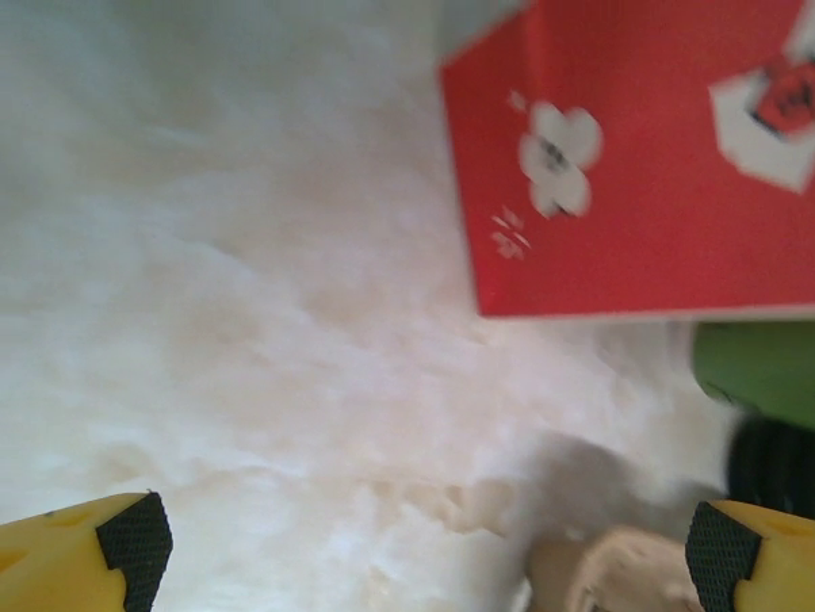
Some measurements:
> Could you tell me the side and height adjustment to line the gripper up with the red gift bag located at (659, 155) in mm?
Move 64 mm to the right and 51 mm up.
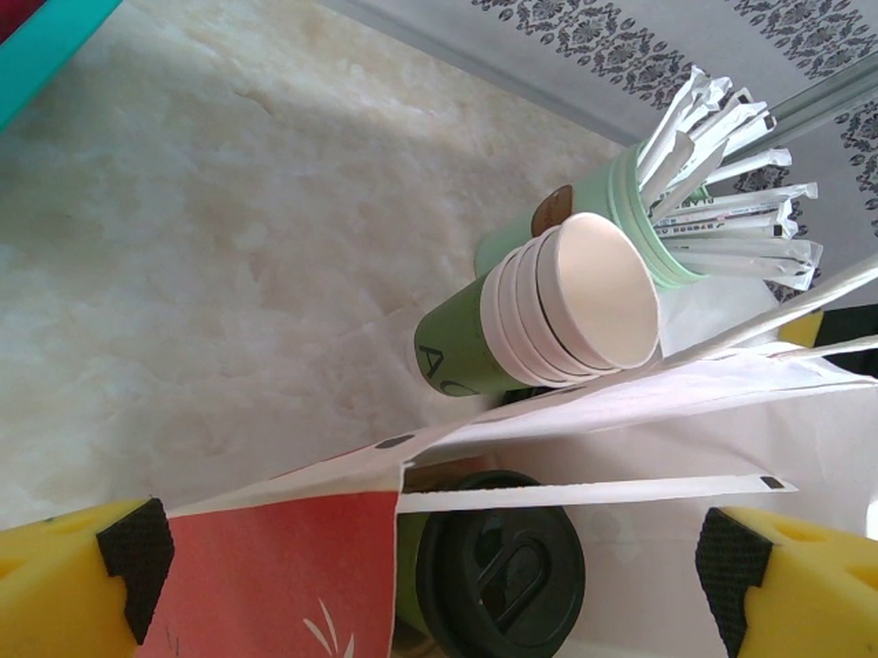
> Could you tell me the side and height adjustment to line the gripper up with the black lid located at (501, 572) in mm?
Move 29 mm to the right and 122 mm down.
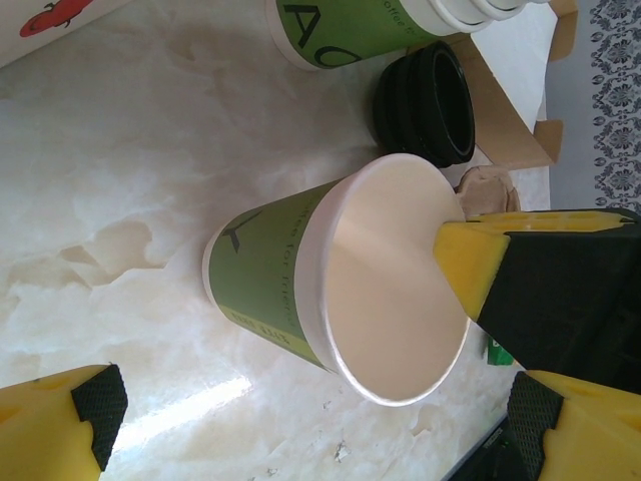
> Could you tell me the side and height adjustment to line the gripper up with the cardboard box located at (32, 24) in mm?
Move 102 mm to the left and 81 mm up.
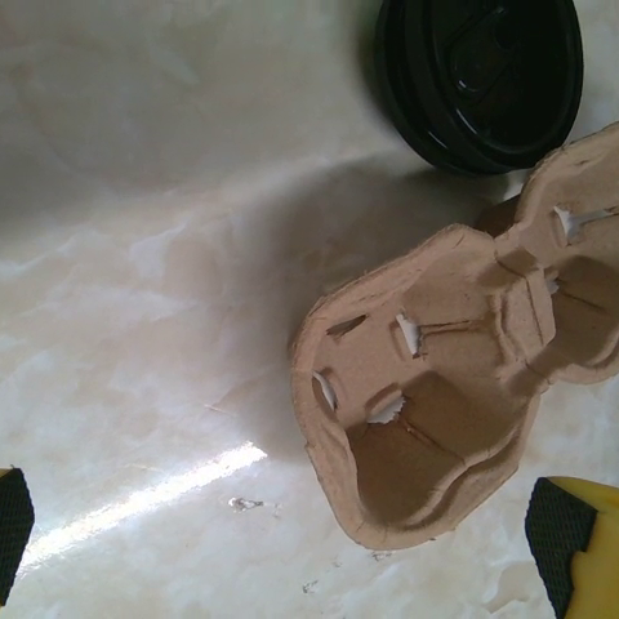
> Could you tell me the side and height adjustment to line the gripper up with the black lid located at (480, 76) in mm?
Move 80 mm to the right and 69 mm up.
